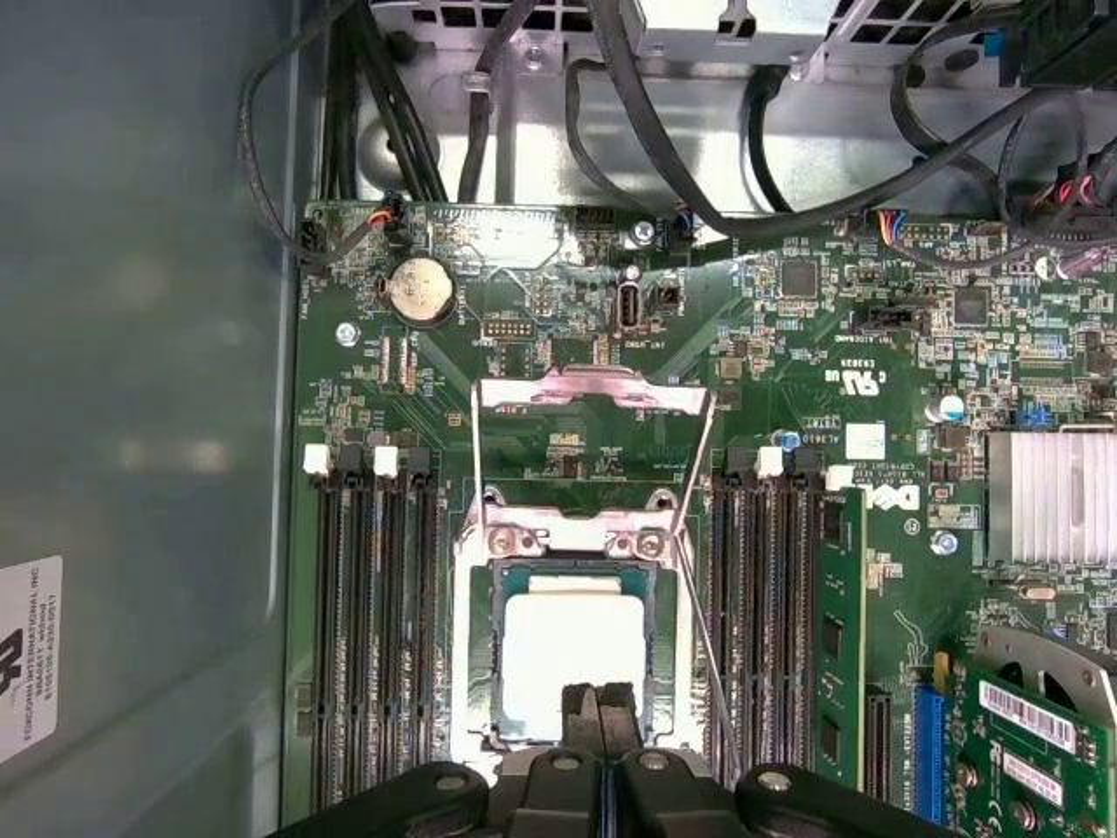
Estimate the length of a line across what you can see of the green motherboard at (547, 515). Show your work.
Actual size ≈ 22.8 cm
Edges: (292, 511), (988, 524)
Apparent size = √((988 − 292)² + (524 − 511)²) = 696 px
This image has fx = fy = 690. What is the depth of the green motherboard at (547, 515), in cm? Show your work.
Distance from the camera = focal length × actual size / apparent size = 690 × 22.8 / 696 = 22.6 cm
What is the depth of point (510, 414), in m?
0.224
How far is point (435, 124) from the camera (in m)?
0.245
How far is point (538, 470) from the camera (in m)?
0.224
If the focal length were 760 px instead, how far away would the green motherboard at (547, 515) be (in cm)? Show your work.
Distance from the camera = focal length × actual size / apparent size = 760 × 22.8 / 696 = 24.9 cm
